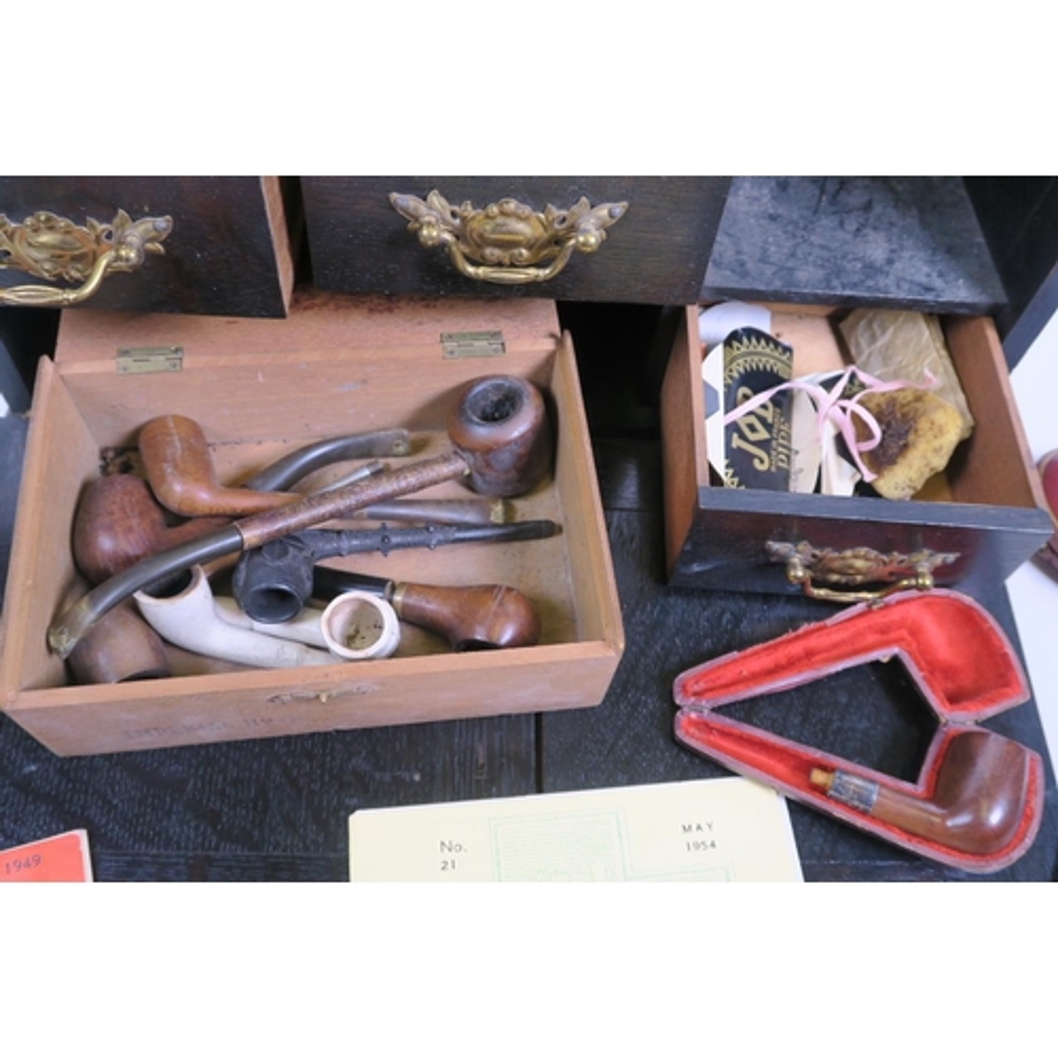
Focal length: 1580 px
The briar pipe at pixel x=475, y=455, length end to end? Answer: about 20.6cm
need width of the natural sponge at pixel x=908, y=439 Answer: about 4.4cm
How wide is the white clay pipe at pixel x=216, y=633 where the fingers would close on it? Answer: about 2.8cm
